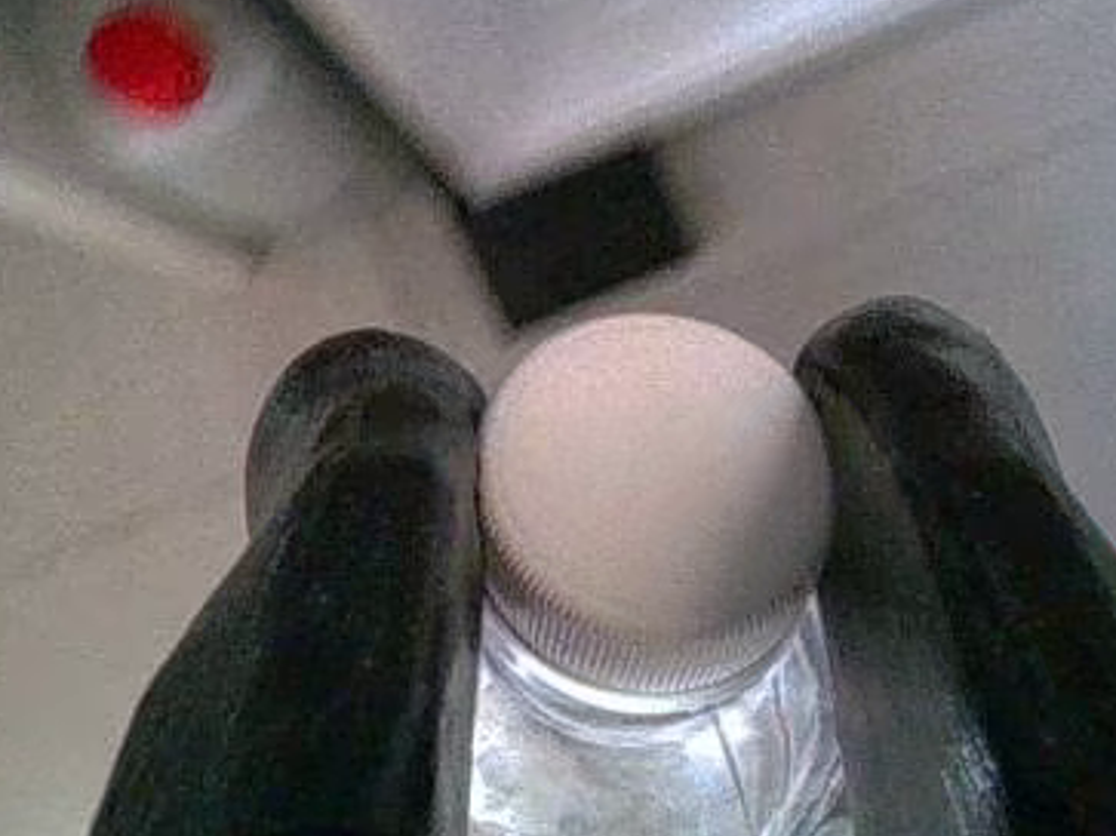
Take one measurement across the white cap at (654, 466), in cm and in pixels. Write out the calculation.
Real size ≈ 2.7 cm
Edge pixels: (654, 315), (654, 690)
Apparent size = 690 - 315 = 375 px
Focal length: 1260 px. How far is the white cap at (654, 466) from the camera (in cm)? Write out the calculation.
Distance = focal length · real size / apparent size = 1260 · 2.7 / 375 = 9.1 cm
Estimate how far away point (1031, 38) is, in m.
0.672
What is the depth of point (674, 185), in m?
0.686
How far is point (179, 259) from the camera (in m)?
0.690
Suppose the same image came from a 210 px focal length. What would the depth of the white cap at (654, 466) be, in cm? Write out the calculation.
Distance = focal length · real size / apparent size = 210 · 2.7 / 375 = 1.5 cm
